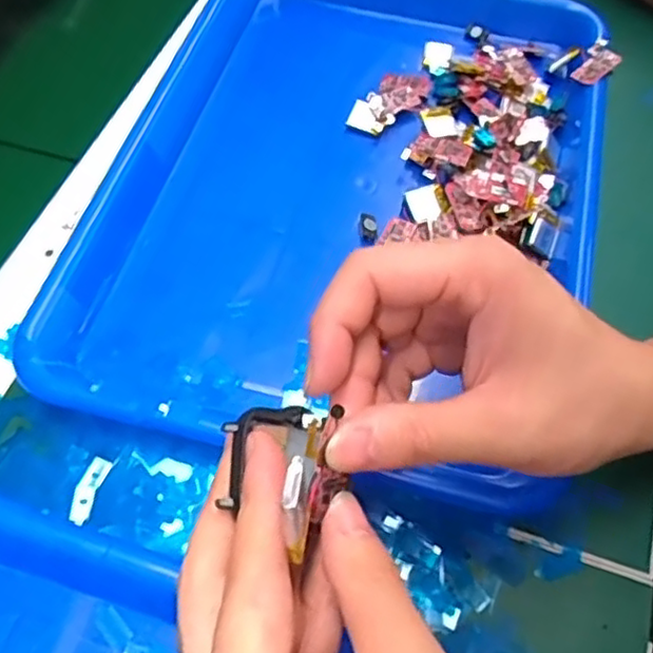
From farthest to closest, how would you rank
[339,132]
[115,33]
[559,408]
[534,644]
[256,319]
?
1. [115,33]
2. [339,132]
3. [256,319]
4. [534,644]
5. [559,408]

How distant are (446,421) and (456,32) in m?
0.321

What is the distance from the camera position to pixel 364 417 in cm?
22.4

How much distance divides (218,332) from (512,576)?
0.570 feet

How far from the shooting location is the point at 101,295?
0.346 metres

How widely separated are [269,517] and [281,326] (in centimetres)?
15.7

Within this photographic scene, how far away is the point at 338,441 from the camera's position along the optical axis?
0.221 m

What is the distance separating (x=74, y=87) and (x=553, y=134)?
1.133 metres

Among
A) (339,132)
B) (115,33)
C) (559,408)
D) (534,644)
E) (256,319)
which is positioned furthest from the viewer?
(115,33)

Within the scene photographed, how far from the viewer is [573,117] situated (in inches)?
15.29

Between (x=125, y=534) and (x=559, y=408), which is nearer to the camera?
(x=559, y=408)

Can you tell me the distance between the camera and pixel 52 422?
32.7cm

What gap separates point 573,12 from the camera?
418 mm

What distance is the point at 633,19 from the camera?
1.508ft

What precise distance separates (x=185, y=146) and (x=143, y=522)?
19.7cm

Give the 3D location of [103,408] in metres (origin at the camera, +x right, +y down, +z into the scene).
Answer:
(-0.093, 0.034, 0.302)

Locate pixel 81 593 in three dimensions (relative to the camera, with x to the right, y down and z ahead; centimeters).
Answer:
(-9.7, 10.5, 29.1)

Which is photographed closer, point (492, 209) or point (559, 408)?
point (559, 408)

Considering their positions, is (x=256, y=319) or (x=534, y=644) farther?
(x=256, y=319)

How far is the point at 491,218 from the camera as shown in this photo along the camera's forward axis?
35.3 cm

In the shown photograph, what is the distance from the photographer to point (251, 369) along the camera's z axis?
33.3 centimetres

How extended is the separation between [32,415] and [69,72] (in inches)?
44.36

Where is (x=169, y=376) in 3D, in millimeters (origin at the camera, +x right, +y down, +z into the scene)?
(-73, 22, 330)
